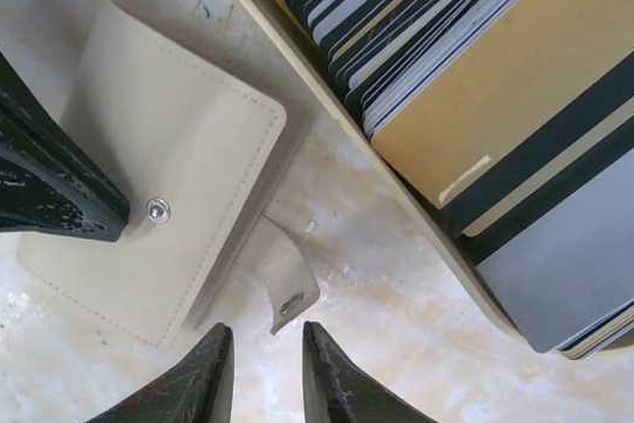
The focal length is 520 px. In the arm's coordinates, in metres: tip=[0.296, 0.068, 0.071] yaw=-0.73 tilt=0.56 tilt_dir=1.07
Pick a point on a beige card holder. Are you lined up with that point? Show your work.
Beige card holder: at (190, 138)
Going straight down, the gripper lands at: (288, 271)
Error right in the image ≈ -0.030 m
Error up in the image ≈ 0.051 m
Image right, in the arm's axes = (cos(yaw), sin(yaw)) = (cos(-0.73), sin(-0.73)) = (0.745, -0.667)
Image up, in the arm's axes = (-sin(yaw), cos(yaw)) = (0.667, 0.745)
Move = error right × image right + error up × image up = -0.030 × (0.745, -0.667) + 0.051 × (0.667, 0.745) = (0.012, 0.058) m
Target = tip + move = (0.296, 0.068) + (0.012, 0.058) = (0.308, 0.126) m
Length of the move = √(0.012² + 0.058²) = 0.059 m
Lined up (within 0.02 m)? 0.059 ≥ 0.02, so no
